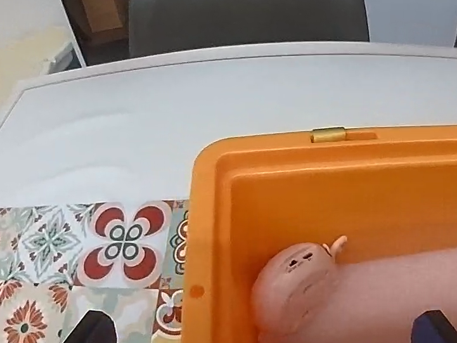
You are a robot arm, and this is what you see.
In the wrist camera image, does the pink round toy seen at (298, 281) need to be moved right or left to be at the orange bin seen at (428, 187)? Right
Is the pink round toy seen at (298, 281) narrow enough for fingers limited to a 1.6 inches opening? No
Which vertical direction in the image is the pink round toy seen at (298, 281) from the orange bin seen at (428, 187)? Answer up or down. Down
